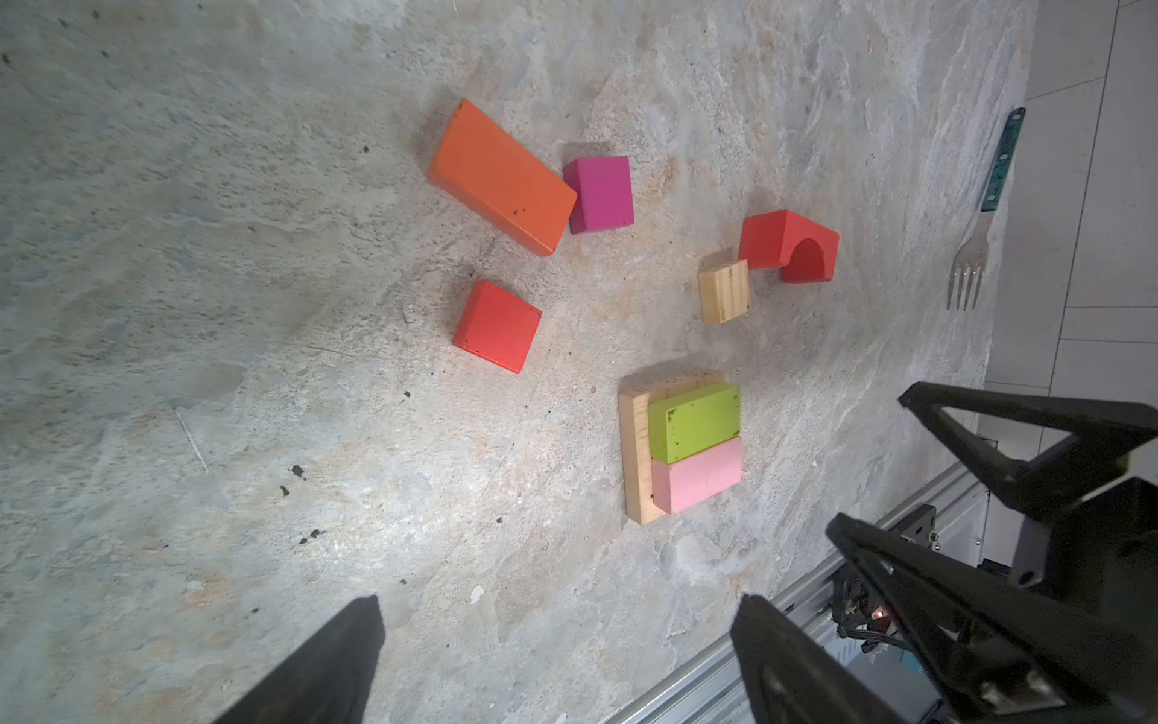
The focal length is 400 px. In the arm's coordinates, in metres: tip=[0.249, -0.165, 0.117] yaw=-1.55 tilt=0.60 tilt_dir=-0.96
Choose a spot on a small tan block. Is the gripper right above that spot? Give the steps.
Small tan block: pixel (725, 292)
Where the gripper would land: (435, 471)
Error right in the image ≈ 0.175 m
Error up in the image ≈ 0.080 m
Image right, in the arm's axes = (cos(yaw), sin(yaw)) = (cos(-1.55), sin(-1.55)) = (0.021, -1.000)
Image up, in the arm's axes = (-sin(yaw), cos(yaw)) = (1.000, 0.021)
Move = error right × image right + error up × image up = 0.175 × (0.021, -1.000) + 0.080 × (1.000, 0.021) = (0.084, -0.173) m
New position = tip + move = (0.249, -0.165) + (0.084, -0.173) = (0.333, -0.338) m
Distance to move = √(0.084² + (-0.173)²) = 0.192 m
Lined up (within 0.02 m)? 0.192 ≥ 0.02, so no
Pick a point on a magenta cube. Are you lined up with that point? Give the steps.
Magenta cube: pixel (597, 177)
Where the gripper would land: (435, 471)
Error right in the image ≈ 0.077 m
Error up in the image ≈ 0.128 m
Image right, in the arm's axes = (cos(yaw), sin(yaw)) = (cos(-1.55), sin(-1.55)) = (0.021, -1.000)
Image up, in the arm's axes = (-sin(yaw), cos(yaw)) = (1.000, 0.021)
Move = error right × image right + error up × image up = 0.077 × (0.021, -1.000) + 0.128 × (1.000, 0.021) = (0.130, -0.074) m
New position = tip + move = (0.249, -0.165) + (0.130, -0.074) = (0.379, -0.239) m
Distance to move = √(0.130² + (-0.074)²) = 0.150 m
Lined up (within 0.02 m)? 0.150 ≥ 0.02, so no
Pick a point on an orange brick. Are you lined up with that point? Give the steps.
Orange brick: pixel (492, 174)
Where the gripper would land: (435, 471)
Error right in the image ≈ 0.025 m
Error up in the image ≈ 0.122 m
Image right, in the arm's axes = (cos(yaw), sin(yaw)) = (cos(-1.55), sin(-1.55)) = (0.021, -1.000)
Image up, in the arm's axes = (-sin(yaw), cos(yaw)) = (1.000, 0.021)
Move = error right × image right + error up × image up = 0.025 × (0.021, -1.000) + 0.122 × (1.000, 0.021) = (0.123, -0.022) m
New position = tip + move = (0.249, -0.165) + (0.123, -0.022) = (0.372, -0.187) m
Distance to move = √(0.123² + (-0.022)²) = 0.125 m
Lined up (within 0.02 m)? 0.125 ≥ 0.02, so no
